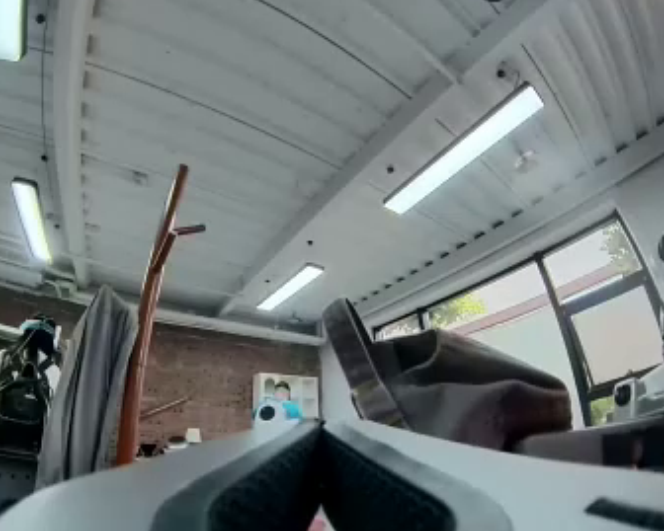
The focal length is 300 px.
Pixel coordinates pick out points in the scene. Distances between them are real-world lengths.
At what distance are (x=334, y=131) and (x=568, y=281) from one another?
2.719 m

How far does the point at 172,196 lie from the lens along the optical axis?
0.665 meters

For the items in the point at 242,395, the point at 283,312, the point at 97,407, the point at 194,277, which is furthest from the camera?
the point at 283,312

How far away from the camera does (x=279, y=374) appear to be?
4416 mm

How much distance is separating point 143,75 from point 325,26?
1.091 metres

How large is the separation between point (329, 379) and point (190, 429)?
88.18 inches

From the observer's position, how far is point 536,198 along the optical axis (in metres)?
2.569

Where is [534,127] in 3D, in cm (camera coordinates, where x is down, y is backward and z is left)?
(-104.1, -188.8, -150.8)

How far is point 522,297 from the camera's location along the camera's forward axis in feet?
9.801

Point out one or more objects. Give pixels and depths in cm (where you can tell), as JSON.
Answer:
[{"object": "rack", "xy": [153, 299], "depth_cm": 54.1}, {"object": "cap", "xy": [451, 387]}]

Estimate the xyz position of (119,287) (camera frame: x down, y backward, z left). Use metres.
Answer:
(0.280, -3.571, 2.927)

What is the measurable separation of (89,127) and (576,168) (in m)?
3.910

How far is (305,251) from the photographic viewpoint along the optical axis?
3.151 meters

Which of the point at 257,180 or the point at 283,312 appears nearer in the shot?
the point at 257,180

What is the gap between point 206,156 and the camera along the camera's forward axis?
201.4cm

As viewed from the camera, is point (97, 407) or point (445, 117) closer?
point (97, 407)

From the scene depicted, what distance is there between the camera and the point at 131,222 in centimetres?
251.1

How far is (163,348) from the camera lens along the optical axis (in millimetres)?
3672
